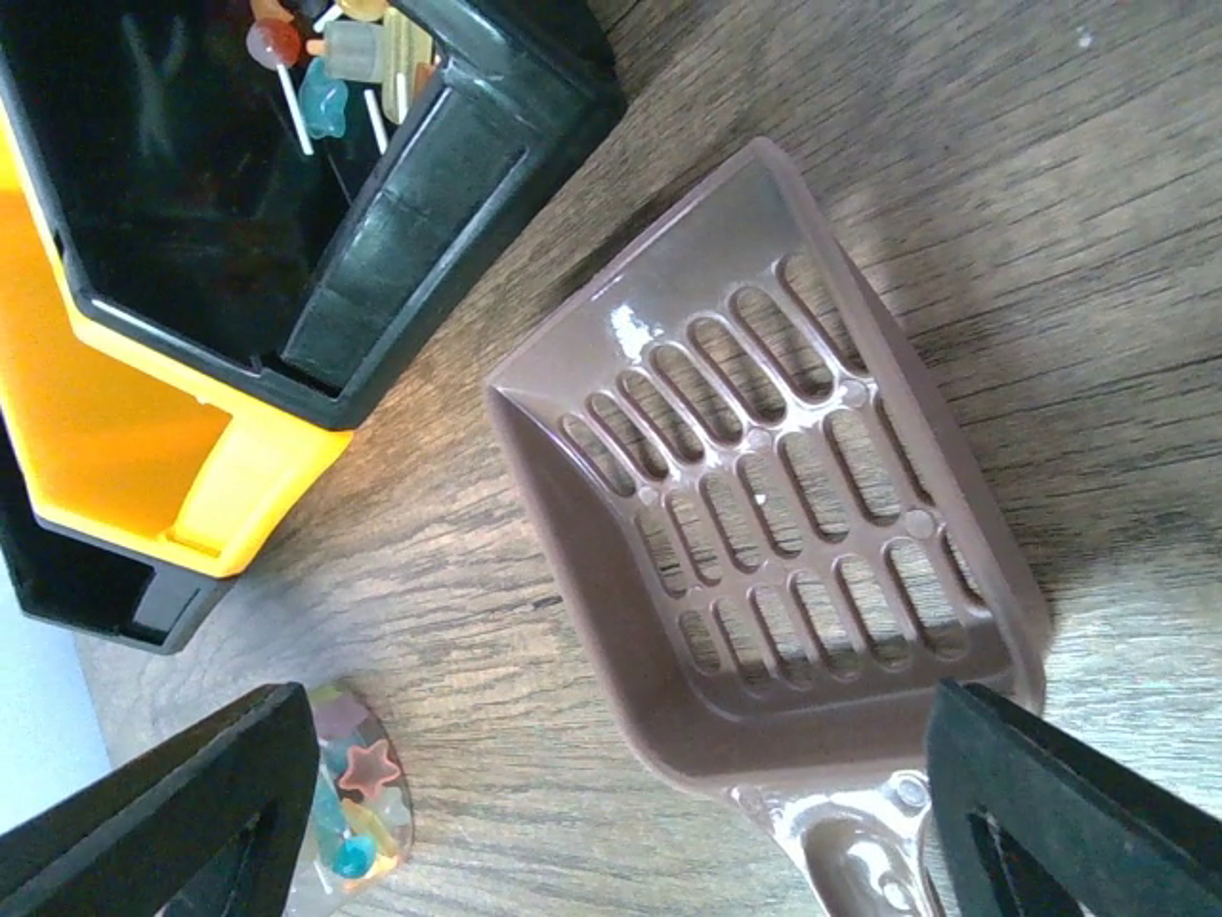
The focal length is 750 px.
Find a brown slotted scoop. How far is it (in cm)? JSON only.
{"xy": [778, 543], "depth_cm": 14.8}
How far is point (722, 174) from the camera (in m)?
0.123
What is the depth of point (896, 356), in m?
0.111
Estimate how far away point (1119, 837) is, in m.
0.060
